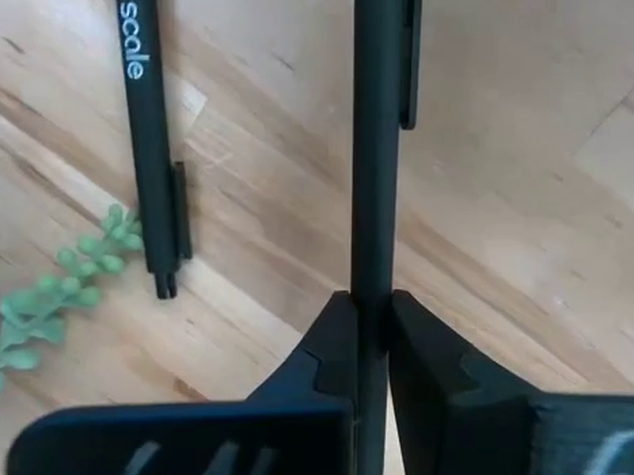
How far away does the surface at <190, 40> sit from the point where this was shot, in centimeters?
12.0 cm
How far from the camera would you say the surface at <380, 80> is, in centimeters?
8.4 cm
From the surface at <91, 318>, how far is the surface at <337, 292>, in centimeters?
9.8 cm
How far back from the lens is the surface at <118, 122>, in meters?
0.132 m
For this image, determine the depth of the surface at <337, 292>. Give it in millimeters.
105 mm
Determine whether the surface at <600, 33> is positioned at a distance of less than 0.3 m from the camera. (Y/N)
Y
